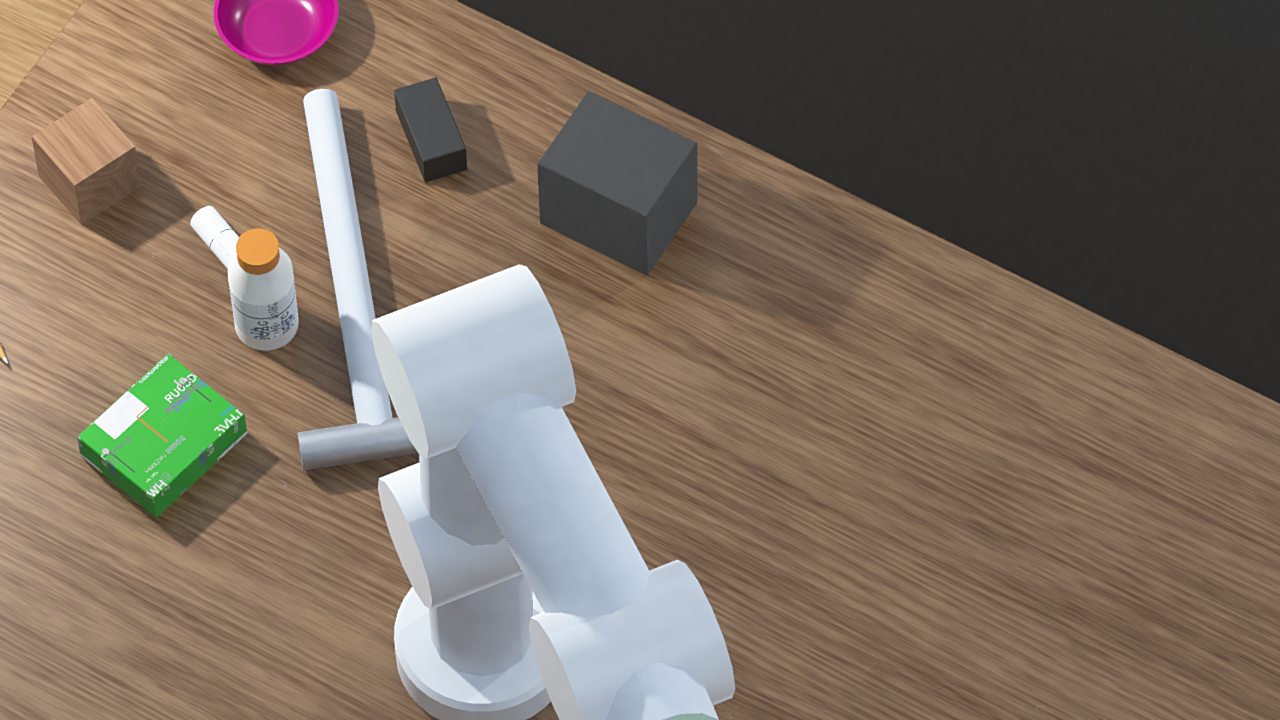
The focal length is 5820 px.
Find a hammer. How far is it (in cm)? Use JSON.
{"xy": [351, 303], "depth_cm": 412.0}
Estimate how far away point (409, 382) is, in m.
3.581
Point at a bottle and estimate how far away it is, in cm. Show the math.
Location: (262, 291)
Opposite edges: (230, 293), (294, 285)
Size in pixels = sqrt((294 - 230)^2 + (293 - 285)^2) = 64 px
Physical size: about 4.5 cm
Depth = focal length * physical size / size in pixels = 5820 * 4.5 / 64 = 409.2 cm
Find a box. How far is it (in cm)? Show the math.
Location: (430, 129)
Opposite edges: (412, 84), (448, 174)
Size in pixels = sqrt((448 - 412)^2 + (174 - 84)^2) = 97 px
Physical size: about 7.2 cm
Depth = focal length * physical size / size in pixels = 5820 * 7.2 / 97 = 432.0 cm
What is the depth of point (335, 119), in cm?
420.3
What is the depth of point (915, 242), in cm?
417.2
